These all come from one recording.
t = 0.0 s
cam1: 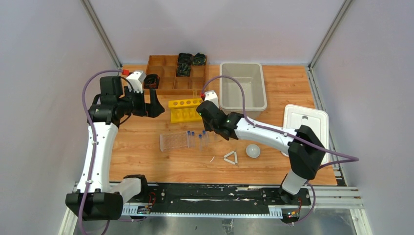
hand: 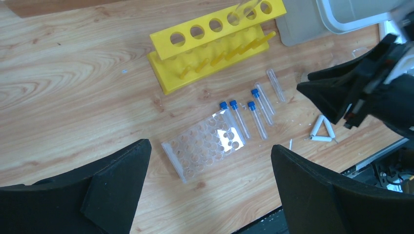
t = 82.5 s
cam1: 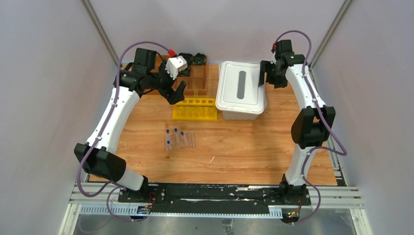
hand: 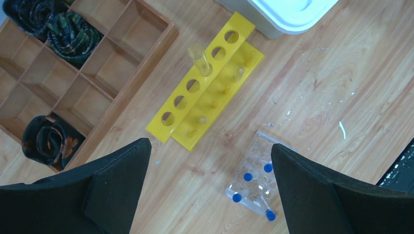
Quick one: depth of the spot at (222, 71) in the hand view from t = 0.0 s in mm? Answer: About 414 millimeters
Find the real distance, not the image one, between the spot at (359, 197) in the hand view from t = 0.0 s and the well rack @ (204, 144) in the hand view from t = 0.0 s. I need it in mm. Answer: About 327 millimeters
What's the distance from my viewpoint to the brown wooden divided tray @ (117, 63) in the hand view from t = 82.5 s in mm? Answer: About 419 millimeters
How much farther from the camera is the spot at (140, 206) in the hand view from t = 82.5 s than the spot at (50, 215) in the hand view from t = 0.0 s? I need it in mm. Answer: 361 millimeters
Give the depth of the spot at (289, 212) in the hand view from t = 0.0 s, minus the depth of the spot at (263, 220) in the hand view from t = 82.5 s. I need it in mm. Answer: -293 millimeters
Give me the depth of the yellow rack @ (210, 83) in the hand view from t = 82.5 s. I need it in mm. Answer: About 321 millimeters
